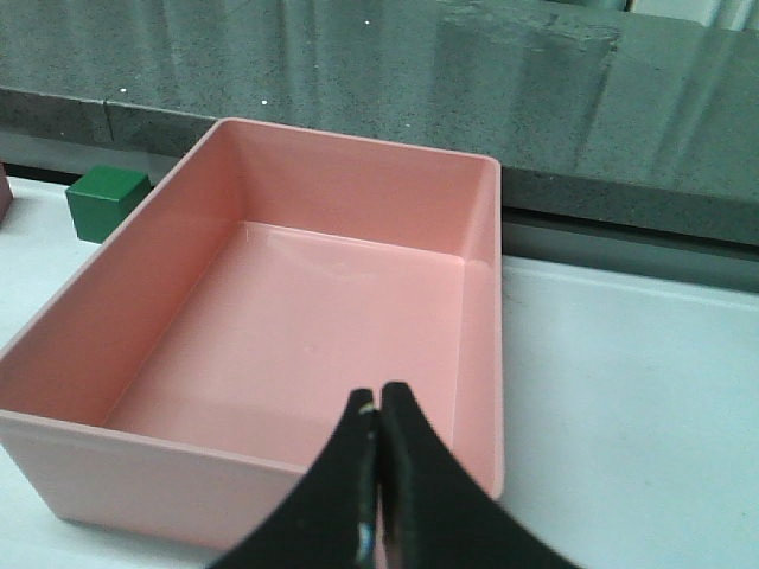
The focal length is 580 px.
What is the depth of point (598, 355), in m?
0.456
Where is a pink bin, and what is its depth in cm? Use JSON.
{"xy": [301, 266], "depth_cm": 50.8}
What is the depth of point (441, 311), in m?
0.475
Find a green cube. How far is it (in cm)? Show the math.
Location: (103, 196)
Endpoints: (75, 225), (129, 170)
Size in the image = sqrt((129 - 75)^2 + (225 - 170)^2) = 77 px
True size ≈ 6.6 cm
Depth = focal length * true size / size in the image = 580 * 6.6 / 77 = 49.7 cm
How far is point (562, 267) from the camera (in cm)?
54.4
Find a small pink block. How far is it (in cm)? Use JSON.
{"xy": [6, 196], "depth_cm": 54.1}
